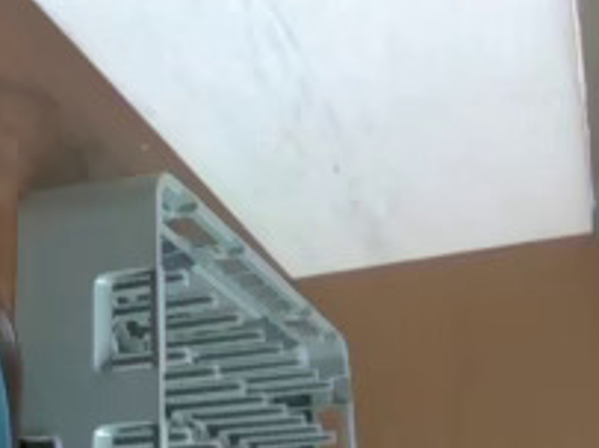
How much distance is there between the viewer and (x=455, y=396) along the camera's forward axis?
3.691 feet

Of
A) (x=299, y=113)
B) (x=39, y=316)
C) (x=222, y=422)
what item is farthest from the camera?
(x=299, y=113)

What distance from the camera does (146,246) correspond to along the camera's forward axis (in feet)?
1.93

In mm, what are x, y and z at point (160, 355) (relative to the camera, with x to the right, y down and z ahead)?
(-82, 77, 559)

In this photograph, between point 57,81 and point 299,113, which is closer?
point 57,81

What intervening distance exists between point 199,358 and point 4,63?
26.4 cm

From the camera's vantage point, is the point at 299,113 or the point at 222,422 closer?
the point at 222,422

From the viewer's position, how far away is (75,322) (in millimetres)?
577

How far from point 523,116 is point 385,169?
0.464 ft

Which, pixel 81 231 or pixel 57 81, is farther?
pixel 57 81

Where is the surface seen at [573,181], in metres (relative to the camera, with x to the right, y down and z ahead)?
(0.273, -0.041, 1.059)

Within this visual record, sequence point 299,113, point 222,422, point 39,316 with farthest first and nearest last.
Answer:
point 299,113 > point 222,422 > point 39,316

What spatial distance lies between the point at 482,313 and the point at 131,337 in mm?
661

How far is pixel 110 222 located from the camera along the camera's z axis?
23.57 inches

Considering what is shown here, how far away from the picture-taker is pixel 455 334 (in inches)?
45.39

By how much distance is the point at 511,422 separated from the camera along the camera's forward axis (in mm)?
1097

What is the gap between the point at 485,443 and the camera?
43.11 inches

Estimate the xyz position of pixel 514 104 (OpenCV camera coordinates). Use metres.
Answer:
(0.185, -0.104, 0.915)

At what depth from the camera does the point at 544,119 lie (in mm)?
942

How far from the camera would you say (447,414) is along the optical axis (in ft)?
3.68

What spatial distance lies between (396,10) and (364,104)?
13.2 centimetres

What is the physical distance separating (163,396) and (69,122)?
265mm

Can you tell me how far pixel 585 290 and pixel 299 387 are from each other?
0.35 m
